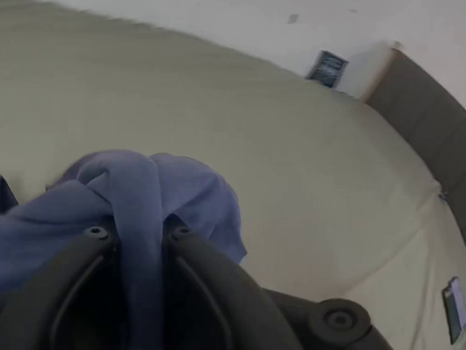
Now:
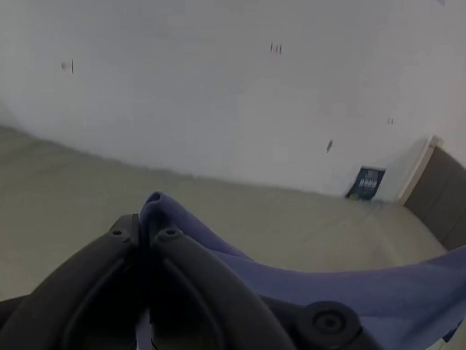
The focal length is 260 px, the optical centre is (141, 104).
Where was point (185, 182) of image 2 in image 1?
[149, 26]
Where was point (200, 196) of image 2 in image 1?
[164, 36]
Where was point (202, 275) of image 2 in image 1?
on the gripper
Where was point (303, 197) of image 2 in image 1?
[266, 63]
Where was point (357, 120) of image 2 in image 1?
[320, 0]
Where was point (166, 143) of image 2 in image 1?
out of view
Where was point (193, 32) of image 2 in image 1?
out of view
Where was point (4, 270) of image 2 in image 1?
out of view
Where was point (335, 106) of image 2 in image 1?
out of view
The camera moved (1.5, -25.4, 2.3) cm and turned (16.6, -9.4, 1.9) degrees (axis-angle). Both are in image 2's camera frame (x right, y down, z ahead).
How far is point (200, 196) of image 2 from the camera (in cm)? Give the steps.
Match in image 1: (164, 36)
Lens distortion: too large to triangulate
Depth by eye ≈ 72.4 cm
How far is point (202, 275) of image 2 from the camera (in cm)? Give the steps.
Match in image 1: it moves with the camera, so can't triangulate
Depth by eye ≈ 6.5 cm
